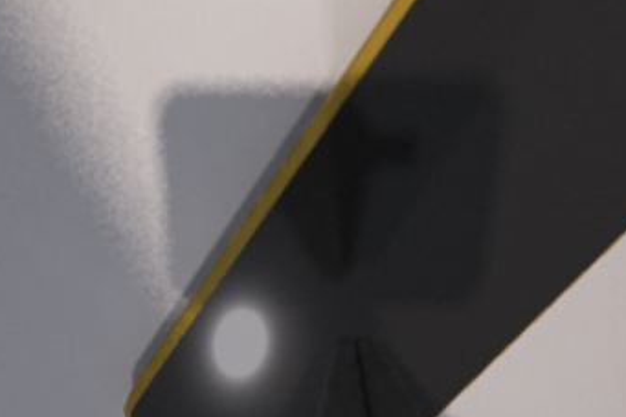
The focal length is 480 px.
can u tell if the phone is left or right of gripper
Right for the phone.
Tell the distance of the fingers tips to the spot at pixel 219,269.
Around 3 centimeters to the spot at pixel 219,269.
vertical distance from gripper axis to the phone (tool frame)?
Just 3 centimeters up.
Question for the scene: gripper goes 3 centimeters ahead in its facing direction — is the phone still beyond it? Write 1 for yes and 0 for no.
0
